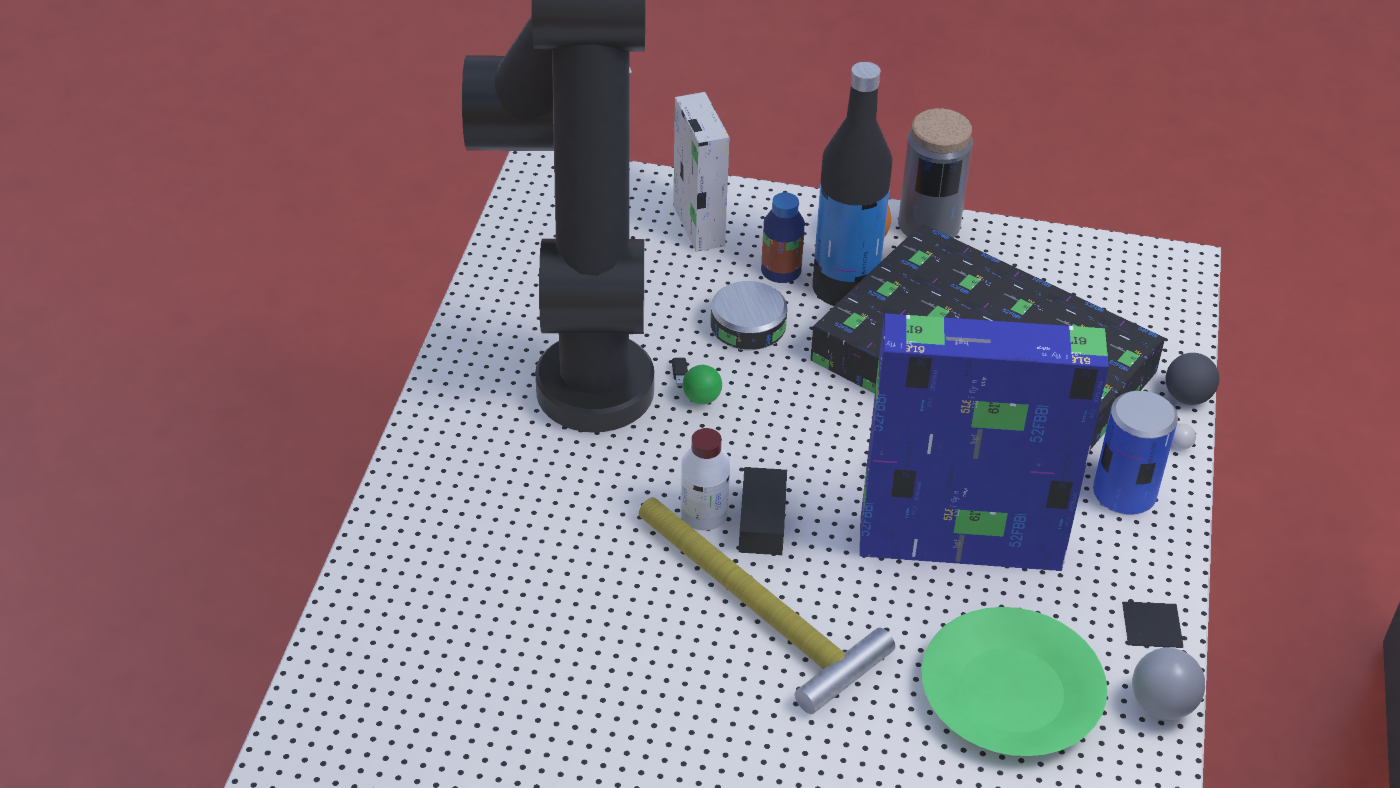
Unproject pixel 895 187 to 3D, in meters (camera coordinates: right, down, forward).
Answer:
(0.340, -0.360, 3.483)

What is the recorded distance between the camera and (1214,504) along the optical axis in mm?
2968

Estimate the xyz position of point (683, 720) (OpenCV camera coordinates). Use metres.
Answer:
(-0.015, 0.304, 1.862)

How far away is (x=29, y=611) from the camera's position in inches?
109.38

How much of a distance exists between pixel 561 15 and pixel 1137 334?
0.737 m

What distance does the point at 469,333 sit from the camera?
222.9cm

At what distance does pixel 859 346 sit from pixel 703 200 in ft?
0.898

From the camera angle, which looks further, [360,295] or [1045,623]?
[360,295]

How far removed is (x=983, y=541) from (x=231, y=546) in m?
1.307

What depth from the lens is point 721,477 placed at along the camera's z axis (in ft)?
6.503

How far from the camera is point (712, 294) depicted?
7.493 ft

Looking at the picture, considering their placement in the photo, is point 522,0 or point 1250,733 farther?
point 522,0

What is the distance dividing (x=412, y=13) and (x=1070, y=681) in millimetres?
2357

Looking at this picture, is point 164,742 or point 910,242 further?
point 164,742

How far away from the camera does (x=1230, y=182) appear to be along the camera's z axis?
351.2cm

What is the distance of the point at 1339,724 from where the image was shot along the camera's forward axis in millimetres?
2688

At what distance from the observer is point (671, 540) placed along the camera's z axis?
78.78 inches
